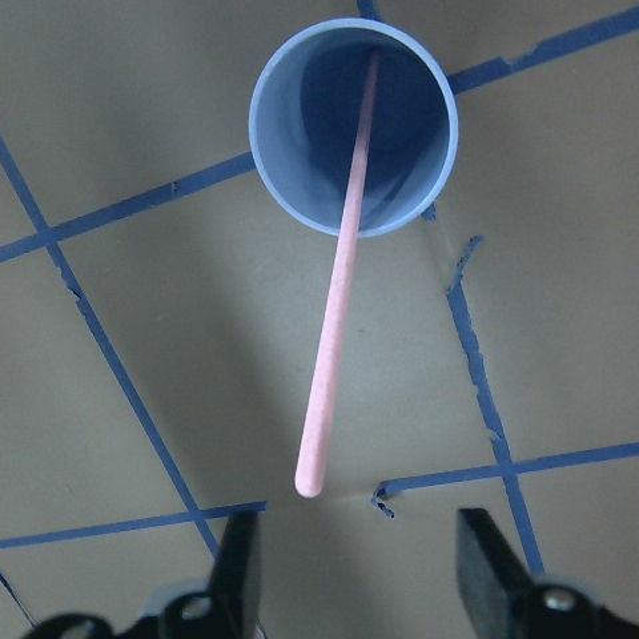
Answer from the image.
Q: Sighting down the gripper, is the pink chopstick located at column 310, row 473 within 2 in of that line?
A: Yep
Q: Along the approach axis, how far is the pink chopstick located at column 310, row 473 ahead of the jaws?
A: Around 2.5 cm
